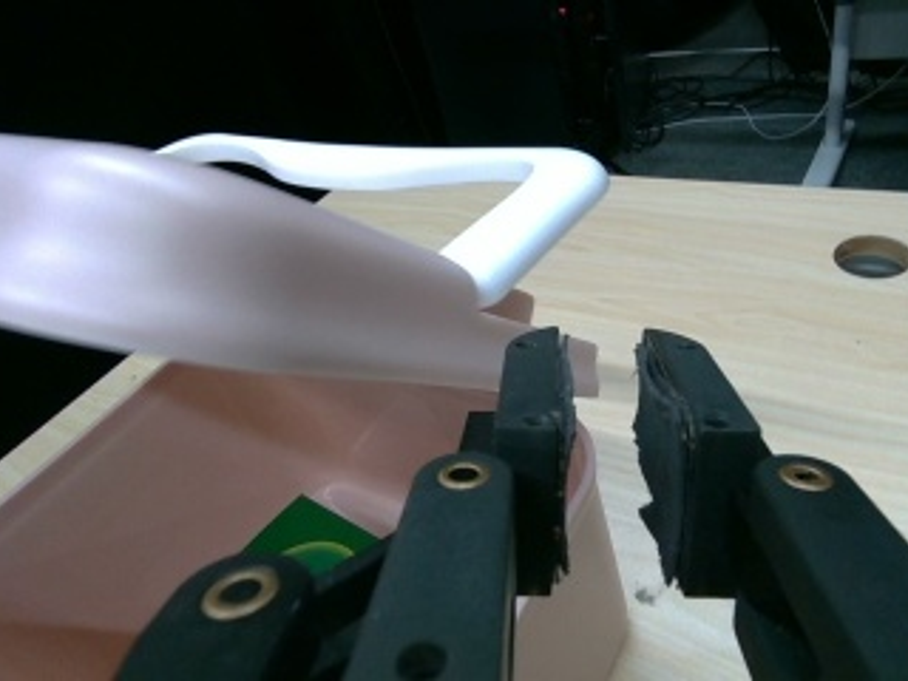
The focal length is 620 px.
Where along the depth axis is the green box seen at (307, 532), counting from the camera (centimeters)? 25.5
